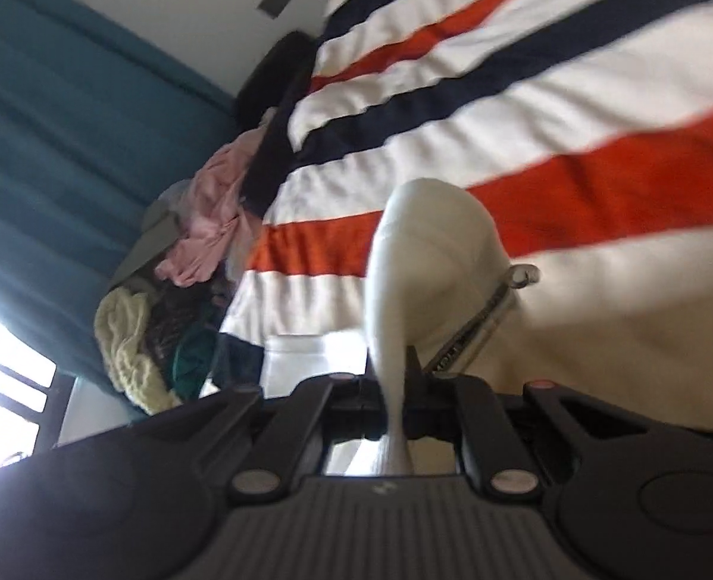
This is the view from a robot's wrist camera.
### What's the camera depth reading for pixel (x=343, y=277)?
0.53 m

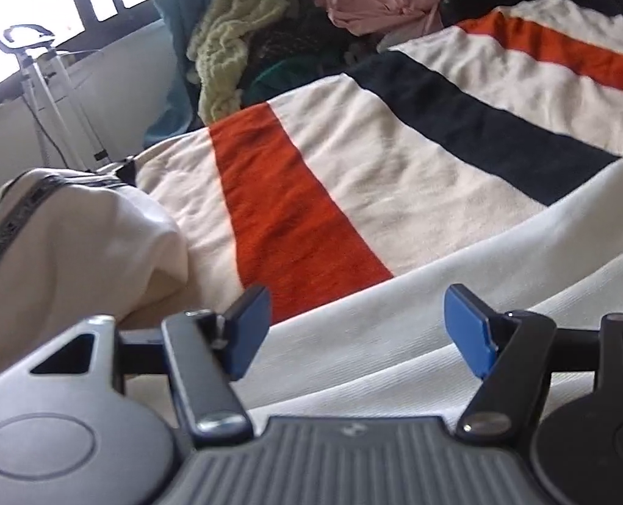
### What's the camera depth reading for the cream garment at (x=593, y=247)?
0.22 m

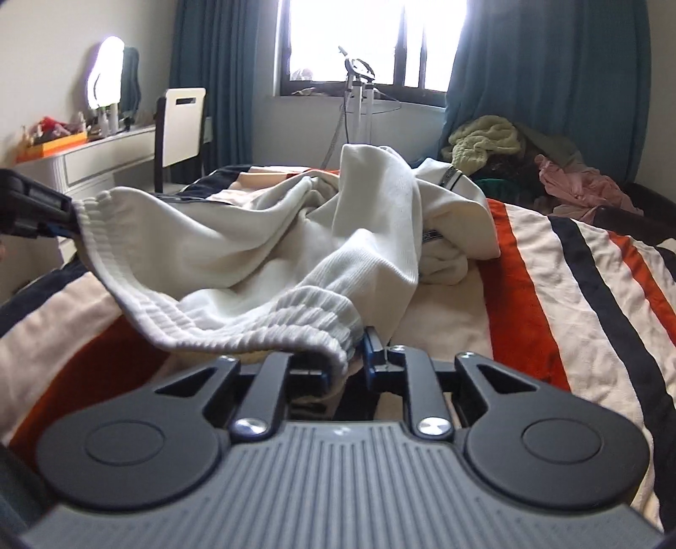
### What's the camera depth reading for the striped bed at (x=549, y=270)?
0.50 m

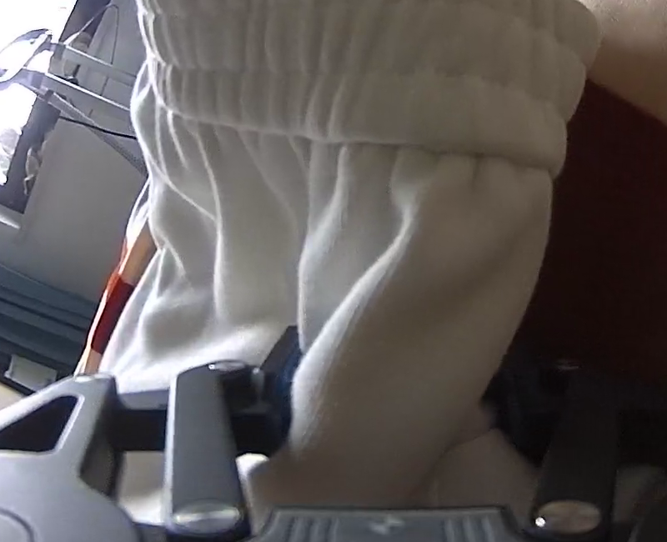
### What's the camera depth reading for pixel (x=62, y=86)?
1.53 m

